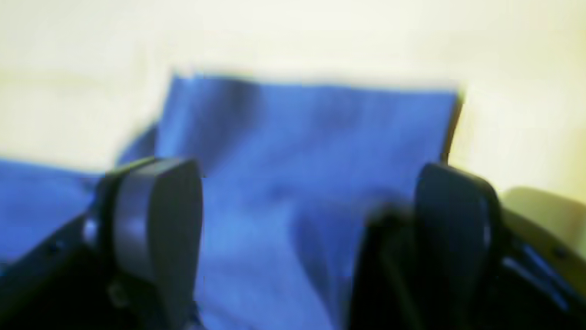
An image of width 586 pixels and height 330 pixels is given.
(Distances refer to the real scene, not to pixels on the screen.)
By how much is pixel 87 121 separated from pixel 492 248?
11.22 inches

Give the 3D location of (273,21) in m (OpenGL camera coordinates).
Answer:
(-0.010, 0.075, -0.234)

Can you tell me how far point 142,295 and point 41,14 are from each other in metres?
0.320

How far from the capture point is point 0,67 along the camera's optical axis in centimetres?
34.7

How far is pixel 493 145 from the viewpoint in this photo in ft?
0.585

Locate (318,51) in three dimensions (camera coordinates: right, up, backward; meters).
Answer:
(0.013, 0.057, -0.220)

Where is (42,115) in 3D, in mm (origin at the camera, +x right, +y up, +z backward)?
(-184, 35, -318)

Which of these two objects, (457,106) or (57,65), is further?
(57,65)

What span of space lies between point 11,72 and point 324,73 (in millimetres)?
265

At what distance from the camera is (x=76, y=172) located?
0.288 m

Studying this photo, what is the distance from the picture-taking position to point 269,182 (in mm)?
218

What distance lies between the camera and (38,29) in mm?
327

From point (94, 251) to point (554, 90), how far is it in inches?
6.92

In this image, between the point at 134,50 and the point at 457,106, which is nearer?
the point at 457,106

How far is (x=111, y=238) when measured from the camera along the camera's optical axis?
8.0 cm

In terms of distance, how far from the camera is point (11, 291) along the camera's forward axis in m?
0.066

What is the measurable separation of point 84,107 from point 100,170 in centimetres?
4.7

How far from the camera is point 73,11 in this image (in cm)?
31.0

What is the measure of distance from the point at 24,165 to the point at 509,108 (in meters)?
0.314

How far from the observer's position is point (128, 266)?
0.080 m

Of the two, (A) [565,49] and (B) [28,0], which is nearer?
(A) [565,49]
